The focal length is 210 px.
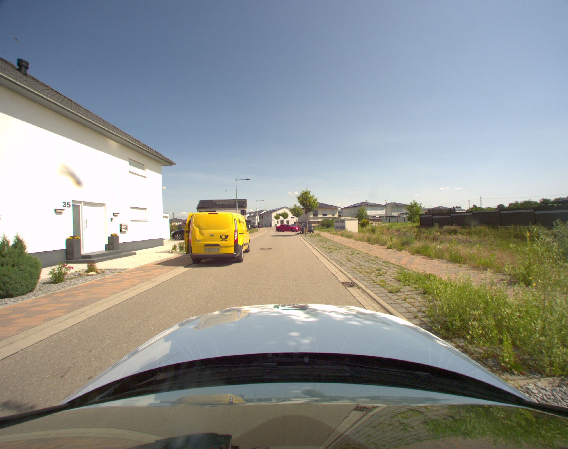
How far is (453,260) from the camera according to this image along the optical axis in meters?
6.92

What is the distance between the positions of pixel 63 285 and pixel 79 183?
17.6ft

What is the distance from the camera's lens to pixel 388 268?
261 inches

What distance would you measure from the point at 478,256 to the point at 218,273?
8.08 metres

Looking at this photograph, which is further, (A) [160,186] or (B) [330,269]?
(A) [160,186]

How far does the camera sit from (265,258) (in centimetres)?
943

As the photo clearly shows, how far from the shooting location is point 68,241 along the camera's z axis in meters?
8.16

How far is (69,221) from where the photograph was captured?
8346mm

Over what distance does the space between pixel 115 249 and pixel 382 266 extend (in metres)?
11.8

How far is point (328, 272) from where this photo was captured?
6.61 m

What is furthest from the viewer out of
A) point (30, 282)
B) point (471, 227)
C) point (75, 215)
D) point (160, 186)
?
point (471, 227)

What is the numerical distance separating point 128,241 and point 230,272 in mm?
8240

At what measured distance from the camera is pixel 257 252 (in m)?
11.4

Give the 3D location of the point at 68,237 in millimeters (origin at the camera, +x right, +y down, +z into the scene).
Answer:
(-8527, 562, 8274)

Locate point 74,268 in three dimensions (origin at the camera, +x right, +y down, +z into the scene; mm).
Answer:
(-7416, 1563, 7394)

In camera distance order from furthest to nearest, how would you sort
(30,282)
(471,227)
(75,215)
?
1. (471,227)
2. (75,215)
3. (30,282)

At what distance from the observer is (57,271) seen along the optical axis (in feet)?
19.0

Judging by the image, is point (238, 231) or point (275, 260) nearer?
point (238, 231)

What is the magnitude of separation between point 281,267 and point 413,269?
4.17 meters

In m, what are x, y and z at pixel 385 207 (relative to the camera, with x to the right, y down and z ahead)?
(32.31, -4.97, 70.28)

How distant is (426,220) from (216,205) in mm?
50721

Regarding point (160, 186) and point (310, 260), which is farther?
point (160, 186)

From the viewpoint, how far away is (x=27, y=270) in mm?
4826
